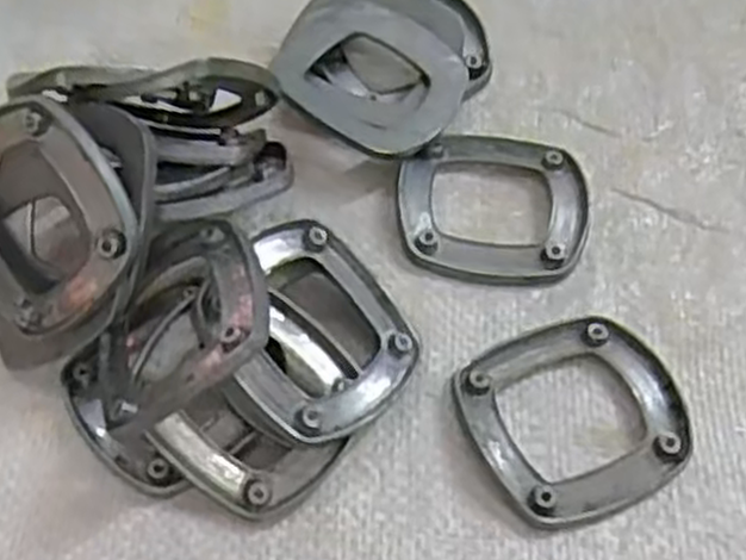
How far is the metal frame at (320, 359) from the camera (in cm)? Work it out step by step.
Endpoints: (311, 220), (311, 446)
Physical size ≈ 6.5 cm
Size in pixels = 446 − 220 = 226 px
Focal length ≈ 950 px
Depth = focal length × physical size / size in pixels = 950 × 6.5 / 226 = 27.3 cm
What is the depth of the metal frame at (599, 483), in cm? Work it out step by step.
Endpoints: (488, 467), (671, 375)
Physical size ≈ 5.9 cm
Size in pixels = √((671 − 488)² + (467 − 375)²) = 205 px
Depth = focal length × physical size / size in pixels = 950 × 5.9 / 205 = 27.3 cm
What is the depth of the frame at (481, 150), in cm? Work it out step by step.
Endpoints: (396, 209), (589, 209)
Physical size ≈ 6.4 cm
Size in pixels = 589 − 396 = 193 px
Depth = focal length × physical size / size in pixels = 950 × 6.4 / 193 = 31.5 cm
